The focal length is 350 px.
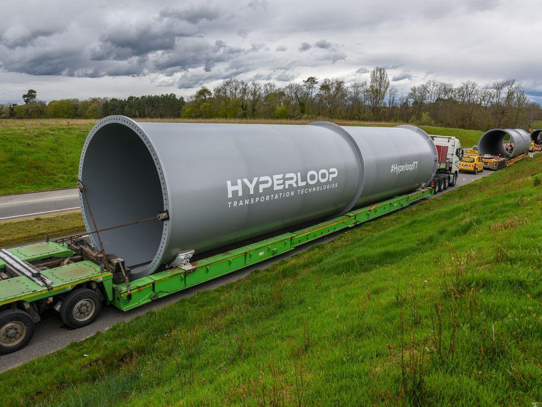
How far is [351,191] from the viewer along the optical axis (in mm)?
12101

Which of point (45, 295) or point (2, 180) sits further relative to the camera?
point (2, 180)

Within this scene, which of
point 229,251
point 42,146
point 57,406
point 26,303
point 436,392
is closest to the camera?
point 436,392

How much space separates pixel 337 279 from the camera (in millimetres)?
7374

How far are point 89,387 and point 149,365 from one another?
82 centimetres

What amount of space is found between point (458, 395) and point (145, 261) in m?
8.17

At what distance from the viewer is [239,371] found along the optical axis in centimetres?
410

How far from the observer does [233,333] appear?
563 centimetres

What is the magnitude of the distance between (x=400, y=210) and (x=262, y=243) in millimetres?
9313

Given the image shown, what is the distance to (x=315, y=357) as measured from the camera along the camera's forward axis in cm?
394

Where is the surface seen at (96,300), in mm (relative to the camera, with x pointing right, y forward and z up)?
(-3586, 7091, -1997)

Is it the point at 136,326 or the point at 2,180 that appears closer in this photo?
the point at 136,326

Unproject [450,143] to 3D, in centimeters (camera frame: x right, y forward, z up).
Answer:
(1127, 2182, 375)

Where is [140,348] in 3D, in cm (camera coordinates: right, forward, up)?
(-225, 598, -250)

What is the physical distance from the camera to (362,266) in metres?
7.77

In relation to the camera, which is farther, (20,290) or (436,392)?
(20,290)

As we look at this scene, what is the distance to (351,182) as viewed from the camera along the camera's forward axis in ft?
38.8

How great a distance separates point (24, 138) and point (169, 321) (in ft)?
95.6

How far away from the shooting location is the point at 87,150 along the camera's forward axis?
8.74m

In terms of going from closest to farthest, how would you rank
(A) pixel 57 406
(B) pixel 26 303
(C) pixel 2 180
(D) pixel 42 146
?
(A) pixel 57 406 < (B) pixel 26 303 < (C) pixel 2 180 < (D) pixel 42 146

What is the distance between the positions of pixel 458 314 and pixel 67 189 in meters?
24.7

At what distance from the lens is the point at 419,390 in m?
2.84

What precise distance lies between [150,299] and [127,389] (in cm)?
309
